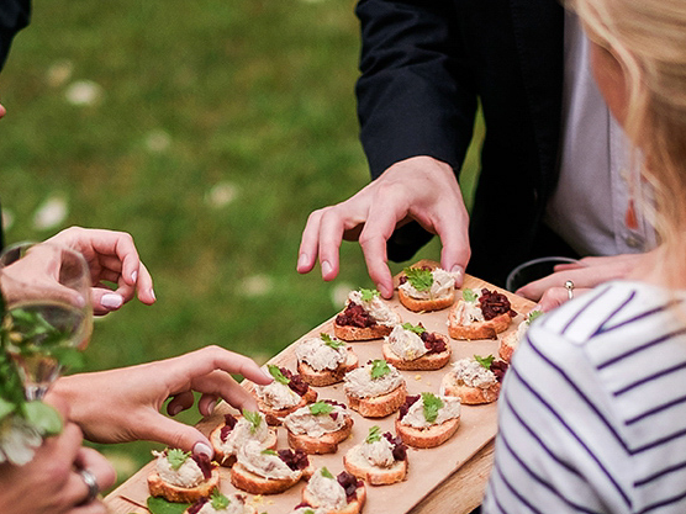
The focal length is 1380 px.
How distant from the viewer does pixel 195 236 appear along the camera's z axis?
5.98m

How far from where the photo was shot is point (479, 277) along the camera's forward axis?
359 centimetres

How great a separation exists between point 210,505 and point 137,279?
1.86 ft

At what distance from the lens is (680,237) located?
5.85 feet

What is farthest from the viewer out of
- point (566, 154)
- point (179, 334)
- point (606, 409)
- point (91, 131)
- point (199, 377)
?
point (91, 131)

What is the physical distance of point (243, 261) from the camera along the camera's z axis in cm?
584

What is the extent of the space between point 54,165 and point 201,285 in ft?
3.90

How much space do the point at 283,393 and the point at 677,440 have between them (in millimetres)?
1298

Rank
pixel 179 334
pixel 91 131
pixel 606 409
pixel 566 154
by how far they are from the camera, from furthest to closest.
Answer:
pixel 91 131 > pixel 179 334 > pixel 566 154 > pixel 606 409

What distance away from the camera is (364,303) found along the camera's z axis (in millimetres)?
3240

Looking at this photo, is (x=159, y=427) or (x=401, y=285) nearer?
(x=159, y=427)

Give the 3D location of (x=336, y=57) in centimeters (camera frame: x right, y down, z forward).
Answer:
(-4, -102, 720)

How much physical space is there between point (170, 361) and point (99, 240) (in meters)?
0.33

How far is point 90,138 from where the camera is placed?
21.6 ft

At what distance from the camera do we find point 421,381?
10.00ft

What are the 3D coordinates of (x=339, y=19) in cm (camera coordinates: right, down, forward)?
(-2, -127, 749)

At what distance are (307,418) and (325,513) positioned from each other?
0.36 m

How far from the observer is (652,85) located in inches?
68.3

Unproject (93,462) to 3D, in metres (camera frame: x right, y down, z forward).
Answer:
(-0.40, 0.33, 2.19)

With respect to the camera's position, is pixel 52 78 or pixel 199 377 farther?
pixel 52 78

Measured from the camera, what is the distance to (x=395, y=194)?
316 cm

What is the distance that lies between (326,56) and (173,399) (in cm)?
460
